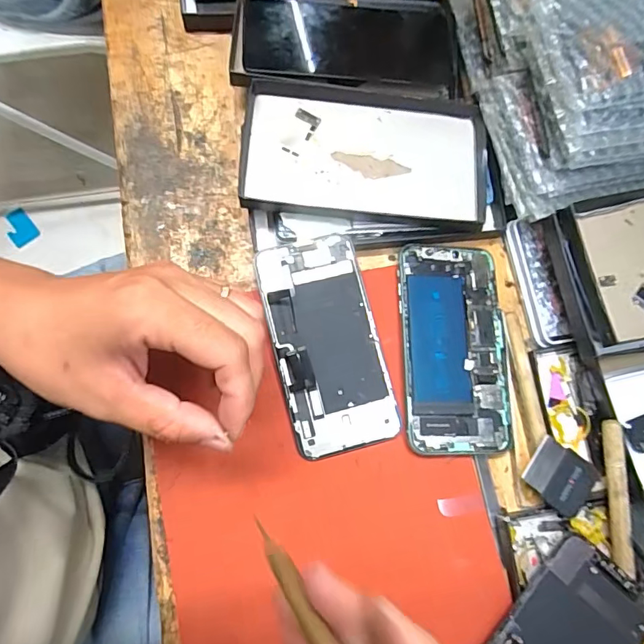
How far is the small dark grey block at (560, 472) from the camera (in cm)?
30.6
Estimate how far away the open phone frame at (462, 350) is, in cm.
33.1
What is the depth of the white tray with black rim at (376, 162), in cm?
34.3
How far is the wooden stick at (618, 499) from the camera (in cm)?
29.5
